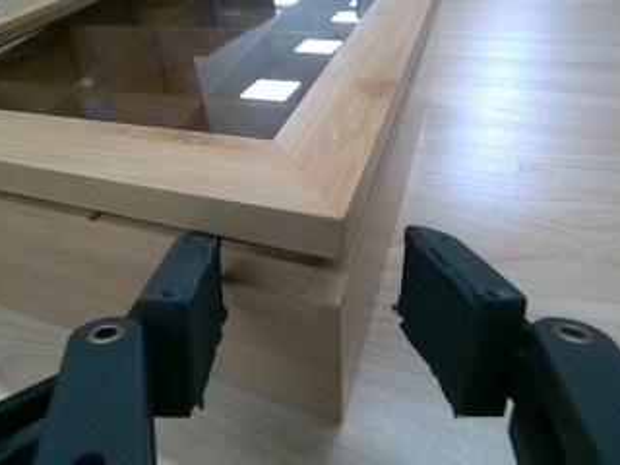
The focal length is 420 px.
- Quick one: pixel [26, 252] nearer the lens than pixel [609, 309]?
= Yes.
- What distance separates pixel [421, 35] from the camera in cm? Number only.
= 17.6
- Less than 50 centimetres between the lens and pixel [70, 78]?
= Yes.
